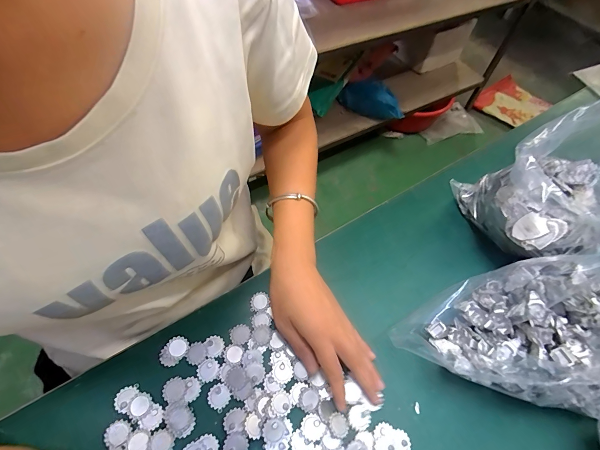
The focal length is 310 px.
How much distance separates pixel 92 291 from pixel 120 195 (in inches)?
2.54

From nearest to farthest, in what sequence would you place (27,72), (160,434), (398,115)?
(27,72) < (160,434) < (398,115)

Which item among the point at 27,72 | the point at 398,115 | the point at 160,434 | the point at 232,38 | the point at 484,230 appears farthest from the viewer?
the point at 398,115

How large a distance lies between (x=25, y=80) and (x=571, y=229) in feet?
1.533

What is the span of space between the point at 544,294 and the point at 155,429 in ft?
1.224

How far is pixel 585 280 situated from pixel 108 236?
0.406m

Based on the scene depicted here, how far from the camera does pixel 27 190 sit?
0.534ft

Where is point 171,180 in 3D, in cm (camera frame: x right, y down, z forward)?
(-8.3, -2.8, 19.7)

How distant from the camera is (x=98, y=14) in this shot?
153mm

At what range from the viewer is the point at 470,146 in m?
1.529

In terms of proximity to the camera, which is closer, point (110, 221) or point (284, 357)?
point (110, 221)

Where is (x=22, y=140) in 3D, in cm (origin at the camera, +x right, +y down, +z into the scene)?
(-13.3, -4.1, 14.7)

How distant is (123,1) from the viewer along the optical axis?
15.9cm

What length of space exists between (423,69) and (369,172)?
0.610m

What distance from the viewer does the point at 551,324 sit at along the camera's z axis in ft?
0.899

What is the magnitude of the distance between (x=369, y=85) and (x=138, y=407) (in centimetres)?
129.6

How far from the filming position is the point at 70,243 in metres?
0.177

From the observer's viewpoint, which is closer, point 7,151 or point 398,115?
point 7,151

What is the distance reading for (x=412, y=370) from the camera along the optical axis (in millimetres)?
319

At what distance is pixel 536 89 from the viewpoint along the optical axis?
5.673 feet

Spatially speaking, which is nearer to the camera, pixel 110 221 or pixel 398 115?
pixel 110 221

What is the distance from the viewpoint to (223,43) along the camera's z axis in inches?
8.13

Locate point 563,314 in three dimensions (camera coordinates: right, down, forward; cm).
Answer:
(24.8, 8.4, 28.8)
